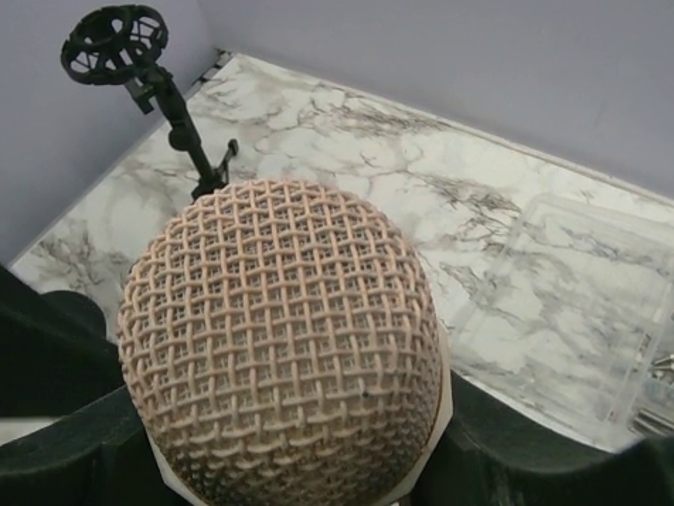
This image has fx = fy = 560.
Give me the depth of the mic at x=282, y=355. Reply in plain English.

Its depth is about 7.0 cm.

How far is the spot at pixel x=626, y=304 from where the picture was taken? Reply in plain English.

I'd say 48.2 cm.

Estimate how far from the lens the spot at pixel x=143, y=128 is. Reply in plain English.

It's 72.6 cm away.

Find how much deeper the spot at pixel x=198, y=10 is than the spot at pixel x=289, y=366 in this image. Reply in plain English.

by 67.6 cm

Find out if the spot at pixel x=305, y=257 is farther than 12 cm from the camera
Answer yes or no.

no

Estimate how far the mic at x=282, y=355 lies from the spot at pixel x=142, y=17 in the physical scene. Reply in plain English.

I get 50.1 cm.

